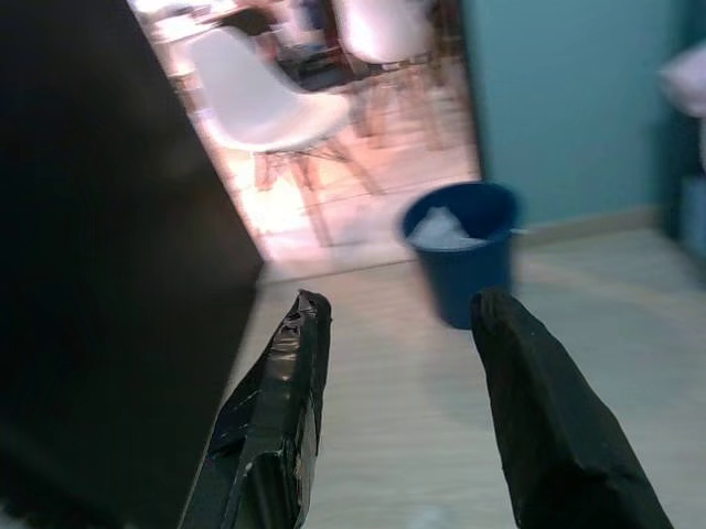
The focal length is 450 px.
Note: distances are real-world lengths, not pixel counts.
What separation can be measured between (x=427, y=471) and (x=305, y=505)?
879 mm

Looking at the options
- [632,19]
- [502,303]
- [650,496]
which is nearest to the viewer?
[650,496]

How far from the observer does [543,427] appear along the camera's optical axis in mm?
68

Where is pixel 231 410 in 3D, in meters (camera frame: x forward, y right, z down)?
(0.069, -0.019, 0.022)

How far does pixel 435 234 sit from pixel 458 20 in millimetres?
476

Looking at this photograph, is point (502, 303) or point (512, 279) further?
point (512, 279)

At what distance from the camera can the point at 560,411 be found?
67 mm

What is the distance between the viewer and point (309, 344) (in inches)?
3.11

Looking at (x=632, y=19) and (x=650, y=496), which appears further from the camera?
(x=632, y=19)

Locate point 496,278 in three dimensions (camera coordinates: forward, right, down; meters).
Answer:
(1.004, 0.311, 0.028)

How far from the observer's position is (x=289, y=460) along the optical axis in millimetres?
63

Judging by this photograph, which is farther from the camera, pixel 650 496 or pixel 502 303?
pixel 502 303

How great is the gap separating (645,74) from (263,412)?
1.22 metres

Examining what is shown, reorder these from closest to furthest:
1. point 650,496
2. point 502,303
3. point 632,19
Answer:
point 650,496 < point 502,303 < point 632,19

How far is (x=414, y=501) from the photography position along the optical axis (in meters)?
0.83

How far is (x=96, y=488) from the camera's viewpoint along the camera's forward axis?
83.3cm

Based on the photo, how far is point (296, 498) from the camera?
6.7 centimetres

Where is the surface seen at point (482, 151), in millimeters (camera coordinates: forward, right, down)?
(1152, 321, -291)

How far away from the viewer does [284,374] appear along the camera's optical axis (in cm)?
7.2

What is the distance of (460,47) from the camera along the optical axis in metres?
1.01

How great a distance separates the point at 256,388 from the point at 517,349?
0.05 metres

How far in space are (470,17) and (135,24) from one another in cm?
74.7
